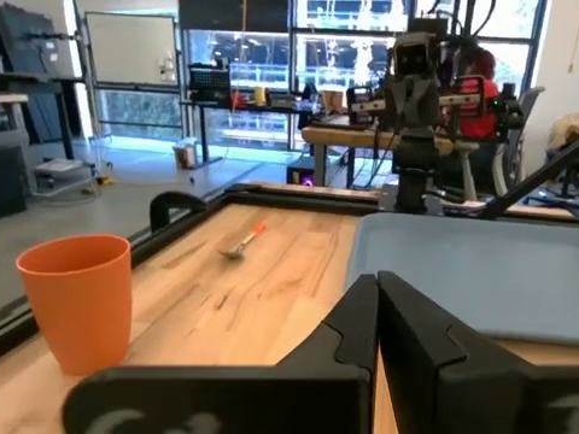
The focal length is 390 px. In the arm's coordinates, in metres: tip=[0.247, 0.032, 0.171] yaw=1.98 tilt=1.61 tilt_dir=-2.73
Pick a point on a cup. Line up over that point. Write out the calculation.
Cup: at (76, 299)
Where the gripper would land: below the image
Gap right in the image: about -0.210 m
Gap up in the image: about 0.170 m
Image right, in the arm's axes = (cos(yaw), sin(yaw)) = (cos(1.98), sin(1.98)) = (-0.398, 0.917)
Image up, in the arm's axes = (-sin(yaw), cos(yaw)) = (-0.917, -0.398)
Move = gap right * image right + gap up * image up = -0.210 * (-0.398, 0.917) + 0.170 * (-0.917, -0.398) = (-0.072, -0.260) m
Target = tip + move = (0.247, 0.032) + (-0.072, -0.260) = (0.175, -0.228) m
Distance to move = sqrt((-0.072)^2 + (-0.260)^2) = 0.270 m
Lined up already (within 0.02 m)? 0.270 >= 0.02, so no
